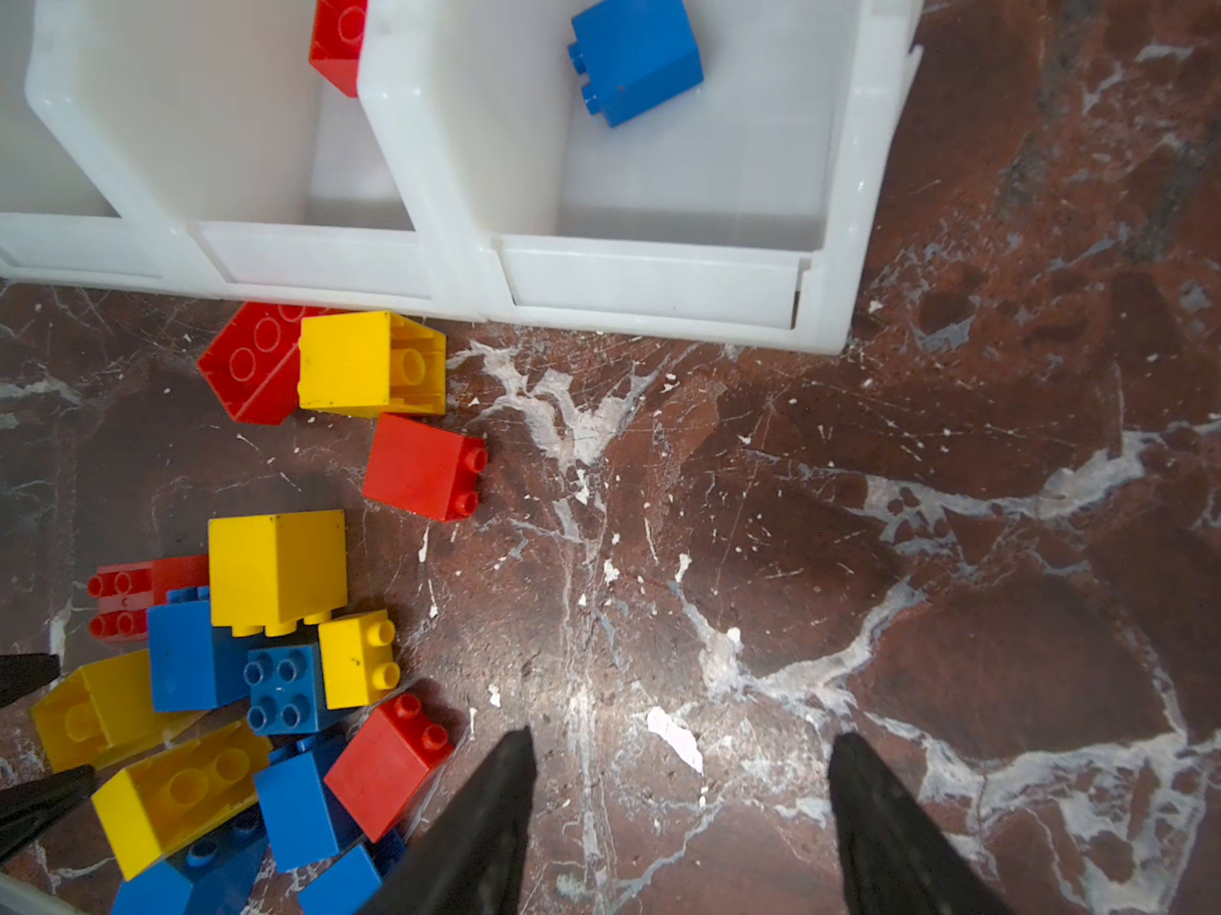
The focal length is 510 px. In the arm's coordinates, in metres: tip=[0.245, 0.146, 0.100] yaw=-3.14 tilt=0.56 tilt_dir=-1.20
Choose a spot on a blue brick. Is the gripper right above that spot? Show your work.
Blue brick: at (284, 672)
Spot straight below the gripper: (737, 624)
Offset right in the image ≈ -0.174 m
Offset up in the image ≈ -0.023 m
Image right, in the arm's axes = (cos(yaw), sin(yaw)) = (cos(-3.14), sin(-3.14)) = (-1.000, -0.002)
Image up, in the arm's axes = (-sin(yaw), cos(yaw)) = (0.002, -1.000)
Move = offset right × image right + offset up × image up = -0.174 × (-1.000, -0.002) + (-0.023) × (0.002, -1.000) = (0.174, 0.023) m
New position = tip + move = (0.245, 0.146) + (0.174, 0.023) = (0.419, 0.169) m
Length of the move = √(0.174² + 0.023²) = 0.176 m
Lined up (within 0.02 m)? 0.176 ≥ 0.02, so no
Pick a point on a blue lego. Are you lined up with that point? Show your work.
Blue lego: at (635, 49)
Spot straight below the gripper: (737, 624)
Offset right in the image ≈ -0.034 m
Offset up in the image ≈ 0.189 m
Image right, in the arm's axes = (cos(yaw), sin(yaw)) = (cos(-3.14), sin(-3.14)) = (-1.000, -0.002)
Image up, in the arm's axes = (-sin(yaw), cos(yaw)) = (0.002, -1.000)
Move = offset right × image right + offset up × image up = -0.034 × (-1.000, -0.002) + 0.189 × (0.002, -1.000) = (0.034, -0.189) m
New position = tip + move = (0.245, 0.146) + (0.034, -0.189) = (0.279, -0.043) m
Length of the move = √(0.034² + (-0.189)²) = 0.192 m
Lined up (within 0.02 m)? 0.192 ≥ 0.02, so no
